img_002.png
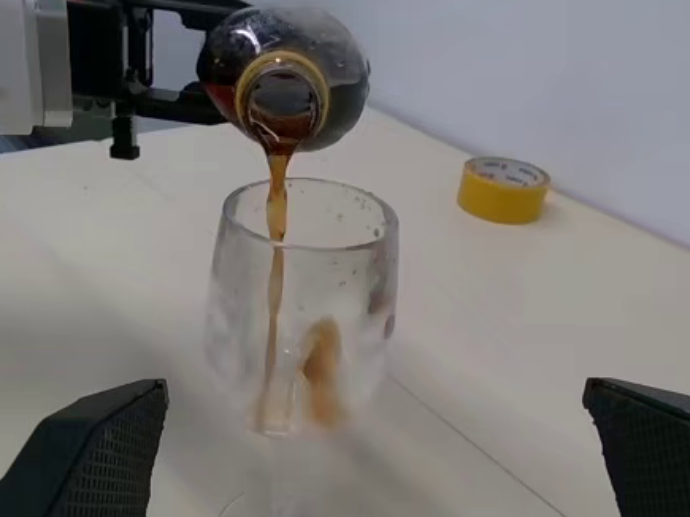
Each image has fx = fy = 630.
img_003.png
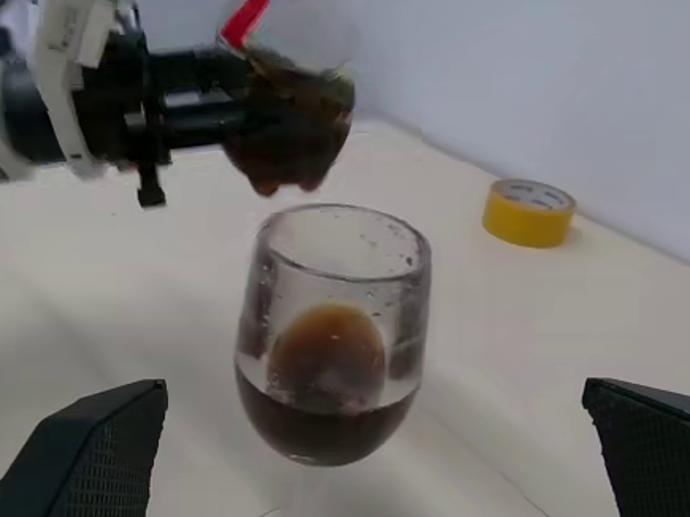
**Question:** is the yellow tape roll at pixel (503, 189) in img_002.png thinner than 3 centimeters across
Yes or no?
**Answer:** No.

